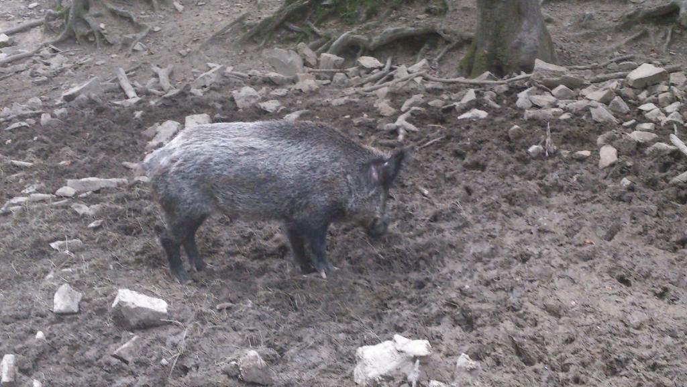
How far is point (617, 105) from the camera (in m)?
6.566
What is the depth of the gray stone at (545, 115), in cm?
654.7
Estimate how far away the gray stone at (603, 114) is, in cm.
641.8
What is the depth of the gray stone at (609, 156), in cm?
575.0
